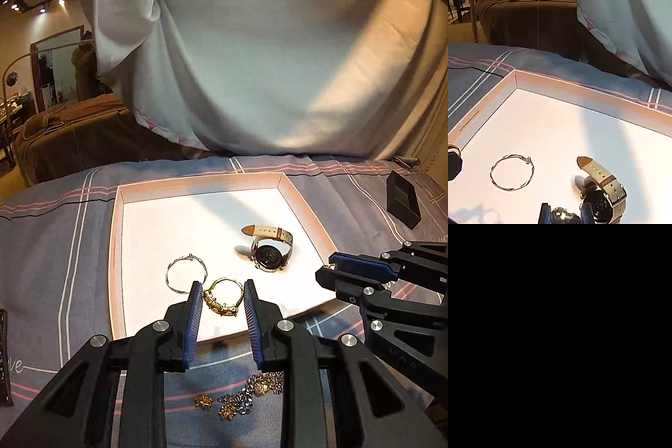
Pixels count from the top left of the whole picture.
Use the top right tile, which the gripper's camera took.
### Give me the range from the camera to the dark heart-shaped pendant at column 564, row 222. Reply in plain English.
The camera is separated from the dark heart-shaped pendant at column 564, row 222 by 10.6 cm.

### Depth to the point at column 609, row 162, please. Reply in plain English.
The picture puts the point at column 609, row 162 at a depth of 28.1 cm.

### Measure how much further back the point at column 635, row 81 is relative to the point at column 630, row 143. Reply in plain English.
The point at column 635, row 81 is more remote from the camera than the point at column 630, row 143 by 11.0 cm.

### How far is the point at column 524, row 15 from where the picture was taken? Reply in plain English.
The point at column 524, row 15 has a depth from the camera of 106.6 cm.

